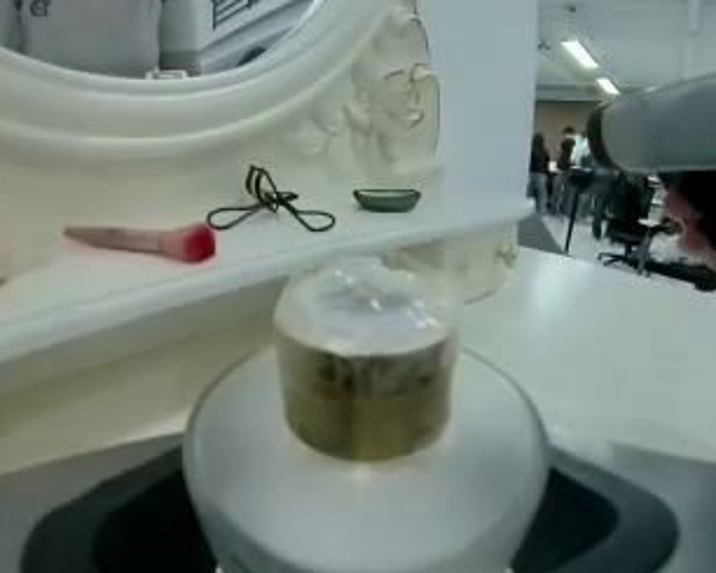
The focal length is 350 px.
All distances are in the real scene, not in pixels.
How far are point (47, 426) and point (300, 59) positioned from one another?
0.308 m

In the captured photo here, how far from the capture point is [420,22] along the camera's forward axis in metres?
0.318

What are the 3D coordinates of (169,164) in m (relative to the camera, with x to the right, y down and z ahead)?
(-0.126, -0.080, 0.210)

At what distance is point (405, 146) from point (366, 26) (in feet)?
0.434

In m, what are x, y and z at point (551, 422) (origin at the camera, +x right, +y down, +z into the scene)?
(0.116, 0.084, 0.194)

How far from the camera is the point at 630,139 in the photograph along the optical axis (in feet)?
0.288

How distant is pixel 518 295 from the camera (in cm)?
36.3

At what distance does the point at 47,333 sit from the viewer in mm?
100

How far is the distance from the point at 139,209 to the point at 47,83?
0.317ft

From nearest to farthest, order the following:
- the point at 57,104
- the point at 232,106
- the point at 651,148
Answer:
the point at 651,148 < the point at 57,104 < the point at 232,106

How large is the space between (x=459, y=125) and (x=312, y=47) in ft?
0.954

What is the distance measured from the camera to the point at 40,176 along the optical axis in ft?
0.516

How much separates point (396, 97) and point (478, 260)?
18.6 centimetres

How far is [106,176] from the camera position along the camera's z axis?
0.607 ft

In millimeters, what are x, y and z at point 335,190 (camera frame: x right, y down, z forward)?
(-21, -92, 330)

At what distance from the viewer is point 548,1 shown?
95.03 inches

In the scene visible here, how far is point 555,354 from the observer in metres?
0.262

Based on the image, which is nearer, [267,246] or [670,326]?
[267,246]

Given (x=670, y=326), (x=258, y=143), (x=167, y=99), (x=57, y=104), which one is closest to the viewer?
(x=57, y=104)

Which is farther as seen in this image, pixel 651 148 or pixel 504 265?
pixel 504 265

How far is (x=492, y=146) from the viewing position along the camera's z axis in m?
0.579

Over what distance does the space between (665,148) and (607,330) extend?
27.1 cm
